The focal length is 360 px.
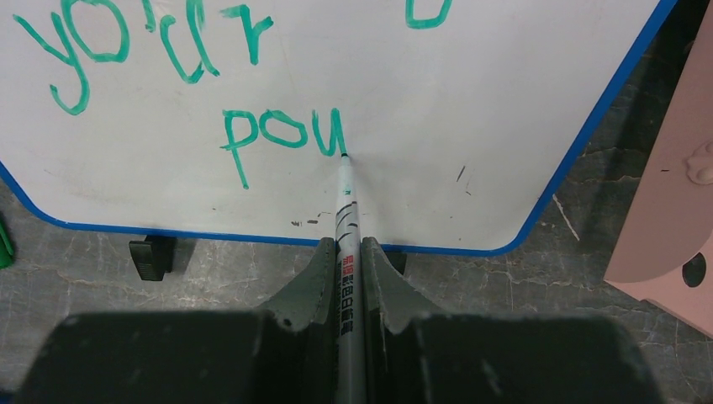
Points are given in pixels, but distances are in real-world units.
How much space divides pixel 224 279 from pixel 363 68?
0.170 m

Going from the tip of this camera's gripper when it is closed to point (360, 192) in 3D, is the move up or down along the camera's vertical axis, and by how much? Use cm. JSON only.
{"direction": "up", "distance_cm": 2.3}

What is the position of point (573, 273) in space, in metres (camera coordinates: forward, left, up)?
(0.256, -0.155, -0.049)

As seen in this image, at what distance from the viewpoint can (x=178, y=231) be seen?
0.741ft

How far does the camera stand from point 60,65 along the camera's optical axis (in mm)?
153

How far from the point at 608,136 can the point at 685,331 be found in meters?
0.148

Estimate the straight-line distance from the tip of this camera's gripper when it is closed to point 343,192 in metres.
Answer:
0.025

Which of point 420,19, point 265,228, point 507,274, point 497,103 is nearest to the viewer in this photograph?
point 420,19

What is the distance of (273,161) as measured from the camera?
0.620ft

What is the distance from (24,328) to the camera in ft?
0.782

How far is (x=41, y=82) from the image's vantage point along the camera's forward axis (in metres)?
0.158

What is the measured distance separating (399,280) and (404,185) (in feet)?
0.357

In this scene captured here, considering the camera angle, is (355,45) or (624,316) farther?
(624,316)

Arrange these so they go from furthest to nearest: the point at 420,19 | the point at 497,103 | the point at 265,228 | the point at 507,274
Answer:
1. the point at 507,274
2. the point at 265,228
3. the point at 497,103
4. the point at 420,19

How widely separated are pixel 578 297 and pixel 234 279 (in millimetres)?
241

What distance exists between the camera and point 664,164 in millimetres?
172

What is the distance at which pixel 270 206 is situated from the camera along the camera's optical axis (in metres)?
0.212

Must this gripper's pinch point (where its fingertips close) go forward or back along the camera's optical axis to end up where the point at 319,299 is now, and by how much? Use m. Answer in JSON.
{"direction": "back", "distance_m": 0.068}

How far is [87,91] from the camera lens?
16.1 cm

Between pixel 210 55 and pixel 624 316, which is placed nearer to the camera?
pixel 210 55

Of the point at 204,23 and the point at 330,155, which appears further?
the point at 330,155

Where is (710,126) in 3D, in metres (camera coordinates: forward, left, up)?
(0.162, -0.159, 0.034)

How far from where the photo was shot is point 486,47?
0.145m

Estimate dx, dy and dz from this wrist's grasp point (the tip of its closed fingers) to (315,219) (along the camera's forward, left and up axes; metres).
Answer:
(0.067, 0.022, 0.008)

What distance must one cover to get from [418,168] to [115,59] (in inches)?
5.74

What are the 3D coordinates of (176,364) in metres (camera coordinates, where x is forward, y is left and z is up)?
(0.030, 0.015, -0.013)

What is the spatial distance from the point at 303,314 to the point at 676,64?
1.132 feet
